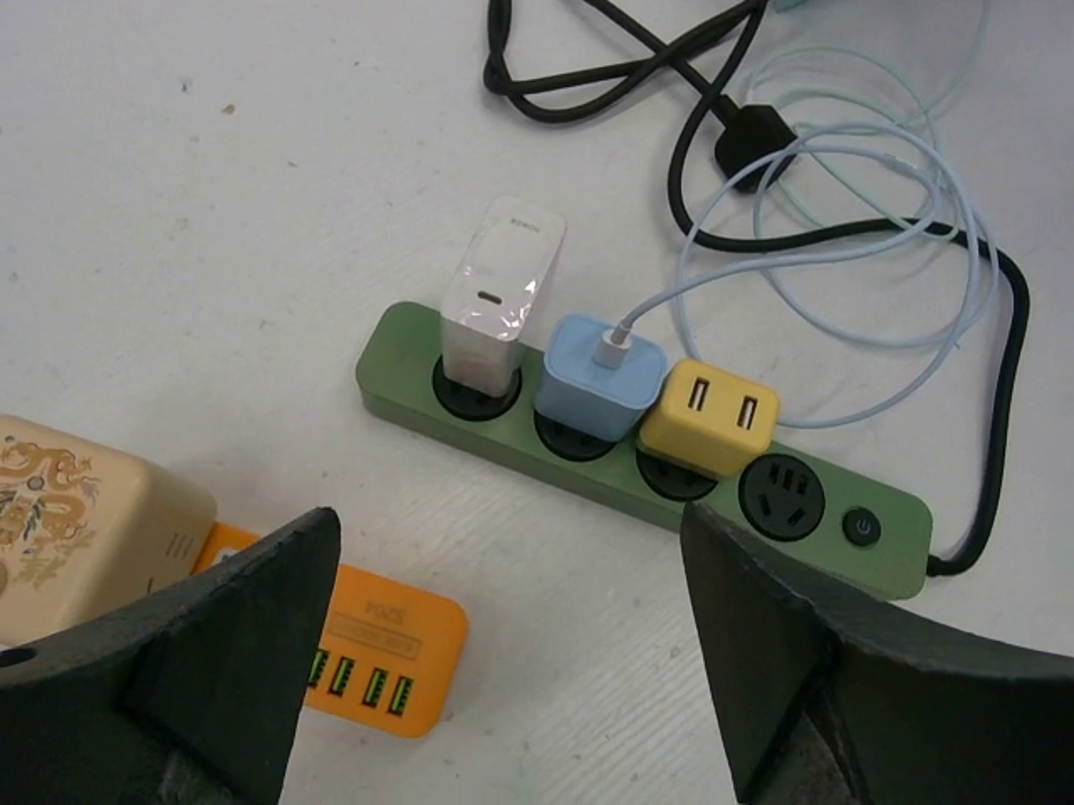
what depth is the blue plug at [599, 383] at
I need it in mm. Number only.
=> 228
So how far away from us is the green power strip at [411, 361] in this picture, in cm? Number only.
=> 27.1
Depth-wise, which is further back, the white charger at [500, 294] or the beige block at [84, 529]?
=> white charger
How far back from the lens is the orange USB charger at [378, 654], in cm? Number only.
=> 23.0
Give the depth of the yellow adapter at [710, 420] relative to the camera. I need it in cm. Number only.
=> 22.5
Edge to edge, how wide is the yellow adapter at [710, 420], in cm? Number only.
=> 4.1
